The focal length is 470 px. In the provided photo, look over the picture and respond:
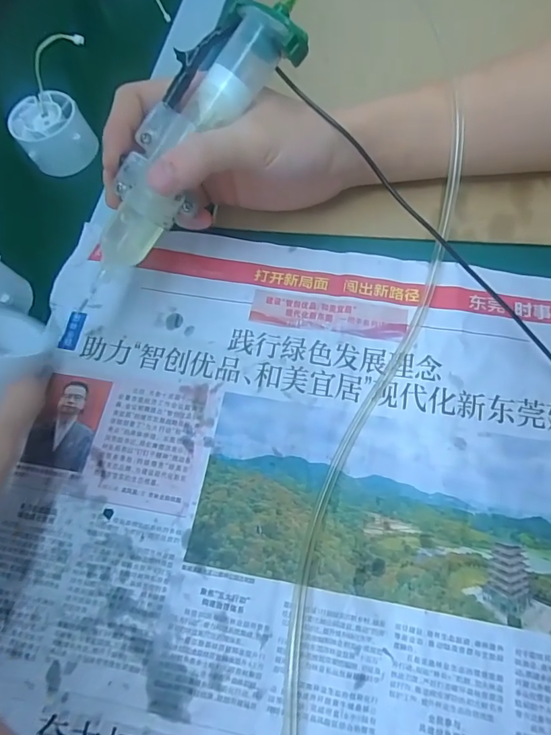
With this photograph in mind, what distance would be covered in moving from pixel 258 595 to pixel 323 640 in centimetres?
3.8

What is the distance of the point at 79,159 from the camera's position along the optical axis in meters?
0.362

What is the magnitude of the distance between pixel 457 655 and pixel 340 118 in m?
0.297

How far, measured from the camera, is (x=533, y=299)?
0.284 meters

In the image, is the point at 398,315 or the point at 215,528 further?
the point at 398,315

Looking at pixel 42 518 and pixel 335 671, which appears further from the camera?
pixel 42 518

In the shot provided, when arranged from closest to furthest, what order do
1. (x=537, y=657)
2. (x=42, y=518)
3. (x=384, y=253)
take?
(x=537, y=657) → (x=42, y=518) → (x=384, y=253)

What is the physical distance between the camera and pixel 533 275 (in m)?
0.290

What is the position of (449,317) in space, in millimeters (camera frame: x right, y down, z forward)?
(108, -32, 283)

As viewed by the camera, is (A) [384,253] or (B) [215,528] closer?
(B) [215,528]

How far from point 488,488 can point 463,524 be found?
0.077 feet

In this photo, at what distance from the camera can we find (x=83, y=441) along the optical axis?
0.281m

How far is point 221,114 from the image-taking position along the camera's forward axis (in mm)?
241

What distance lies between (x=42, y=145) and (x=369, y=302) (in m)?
0.265

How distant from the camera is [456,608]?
0.234 meters

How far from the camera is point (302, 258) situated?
0.311 metres

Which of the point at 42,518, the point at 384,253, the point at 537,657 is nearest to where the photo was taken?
the point at 537,657

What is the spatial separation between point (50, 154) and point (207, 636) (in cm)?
33.9

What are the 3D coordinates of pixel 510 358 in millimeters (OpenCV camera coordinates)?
(141, -6, 272)

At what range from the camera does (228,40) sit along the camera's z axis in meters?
0.237

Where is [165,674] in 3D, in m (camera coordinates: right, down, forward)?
(-0.053, 0.148, 0.239)

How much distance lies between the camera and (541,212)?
0.301 metres

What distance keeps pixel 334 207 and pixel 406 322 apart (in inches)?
3.76
